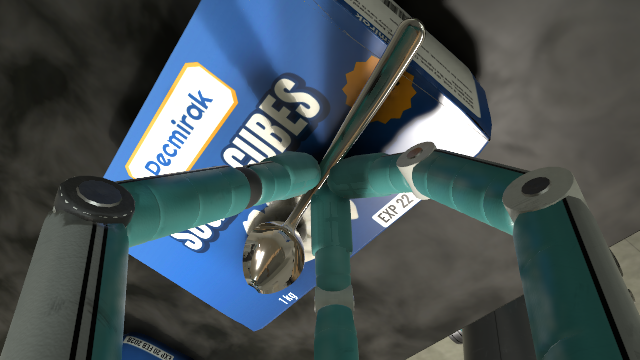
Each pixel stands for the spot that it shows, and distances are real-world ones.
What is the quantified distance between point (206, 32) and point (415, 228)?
0.156m

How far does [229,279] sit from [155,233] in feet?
0.450

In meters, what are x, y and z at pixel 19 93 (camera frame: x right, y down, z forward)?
(-0.169, -0.049, 0.263)

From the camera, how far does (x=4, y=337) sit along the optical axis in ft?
1.395

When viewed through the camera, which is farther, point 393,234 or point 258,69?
point 393,234

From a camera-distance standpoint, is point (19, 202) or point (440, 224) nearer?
point (440, 224)

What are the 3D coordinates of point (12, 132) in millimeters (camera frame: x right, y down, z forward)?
(-185, -29, 281)

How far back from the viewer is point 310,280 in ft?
0.734

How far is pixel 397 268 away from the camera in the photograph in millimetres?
281

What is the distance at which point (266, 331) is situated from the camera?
342mm

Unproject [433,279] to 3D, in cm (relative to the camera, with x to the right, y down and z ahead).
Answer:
(6.8, 6.0, 28.1)

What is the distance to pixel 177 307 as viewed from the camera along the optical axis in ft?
1.140

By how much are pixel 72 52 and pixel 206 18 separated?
0.395ft

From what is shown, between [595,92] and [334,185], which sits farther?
[595,92]

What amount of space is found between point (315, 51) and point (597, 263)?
114mm

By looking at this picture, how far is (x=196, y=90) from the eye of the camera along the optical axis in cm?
17.7

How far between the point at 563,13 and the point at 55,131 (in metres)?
0.269

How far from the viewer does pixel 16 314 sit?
0.068 meters

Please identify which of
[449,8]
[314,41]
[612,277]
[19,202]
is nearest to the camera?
[612,277]

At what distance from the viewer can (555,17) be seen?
18.8 cm

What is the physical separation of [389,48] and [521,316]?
2.475ft

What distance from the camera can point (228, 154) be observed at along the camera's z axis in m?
0.191

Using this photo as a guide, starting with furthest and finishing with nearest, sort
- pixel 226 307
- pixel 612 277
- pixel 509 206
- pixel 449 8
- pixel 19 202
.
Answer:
pixel 19 202
pixel 226 307
pixel 449 8
pixel 509 206
pixel 612 277
